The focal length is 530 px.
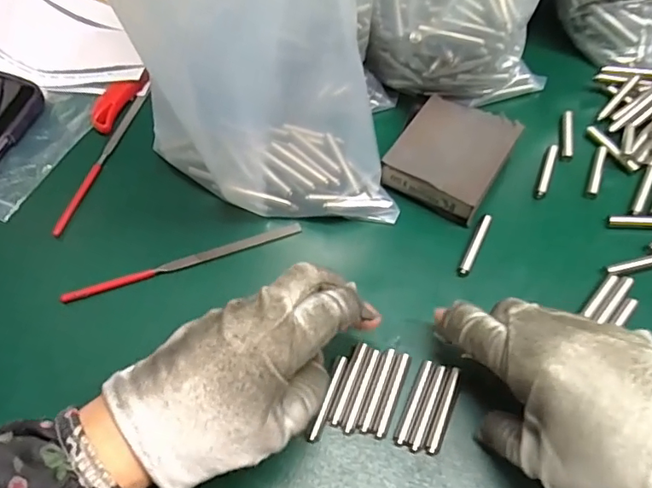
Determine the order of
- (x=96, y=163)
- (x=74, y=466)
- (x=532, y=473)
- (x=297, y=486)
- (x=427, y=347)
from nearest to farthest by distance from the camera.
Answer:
(x=74, y=466) → (x=532, y=473) → (x=297, y=486) → (x=427, y=347) → (x=96, y=163)

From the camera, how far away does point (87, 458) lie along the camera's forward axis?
201 millimetres

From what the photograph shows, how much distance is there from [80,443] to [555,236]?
0.997 ft

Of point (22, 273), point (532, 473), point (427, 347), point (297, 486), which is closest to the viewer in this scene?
point (532, 473)

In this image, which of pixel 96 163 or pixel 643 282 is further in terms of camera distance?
pixel 96 163

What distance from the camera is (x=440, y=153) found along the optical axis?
35.6cm

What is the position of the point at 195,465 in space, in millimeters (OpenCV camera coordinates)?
(-54, 91, 216)

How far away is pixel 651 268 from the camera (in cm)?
33.2

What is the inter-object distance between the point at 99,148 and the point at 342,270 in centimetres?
21.8

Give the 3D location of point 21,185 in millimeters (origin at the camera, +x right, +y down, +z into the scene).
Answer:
(-225, -43, 389)

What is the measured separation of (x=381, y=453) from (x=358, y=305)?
3.30 inches

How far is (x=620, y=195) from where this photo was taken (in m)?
0.371

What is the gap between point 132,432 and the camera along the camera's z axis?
20.7cm

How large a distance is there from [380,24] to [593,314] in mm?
245

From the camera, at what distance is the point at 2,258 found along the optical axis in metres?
0.351

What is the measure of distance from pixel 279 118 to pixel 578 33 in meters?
0.273

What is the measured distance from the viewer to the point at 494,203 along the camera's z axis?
0.370 m

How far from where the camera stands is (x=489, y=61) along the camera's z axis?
38.3 centimetres

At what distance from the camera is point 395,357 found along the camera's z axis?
30.1 centimetres

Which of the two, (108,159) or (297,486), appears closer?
(297,486)

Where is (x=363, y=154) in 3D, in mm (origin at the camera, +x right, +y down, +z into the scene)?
(25, -59, 350)

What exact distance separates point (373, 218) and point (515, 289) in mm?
102

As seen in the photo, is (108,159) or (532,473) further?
(108,159)
